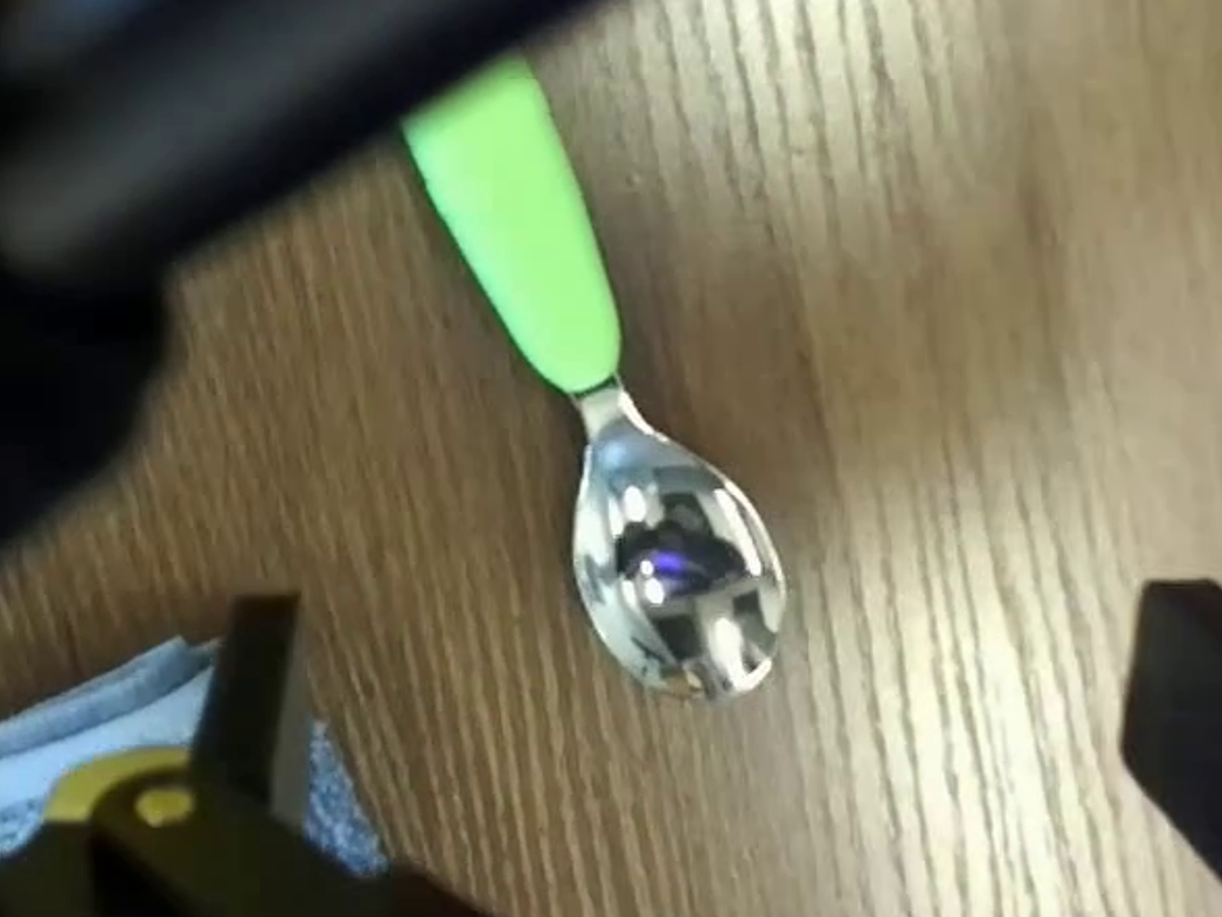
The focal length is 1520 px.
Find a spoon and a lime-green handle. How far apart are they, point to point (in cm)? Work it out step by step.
Spoon: pixel (676, 568), depth ≈ 22.7 cm
Lime-green handle: pixel (491, 156), depth ≈ 23.2 cm
Gap across the image ≈ 6.8 cm
Depth gap = 23.2 − 22.7 = 0.5 cm
Distance = √(gap across the image² + depth gap²) = √(6.8² + 0.5²) = 6.8 cm
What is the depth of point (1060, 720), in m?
0.253
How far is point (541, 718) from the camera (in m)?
0.253
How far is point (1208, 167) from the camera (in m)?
0.240
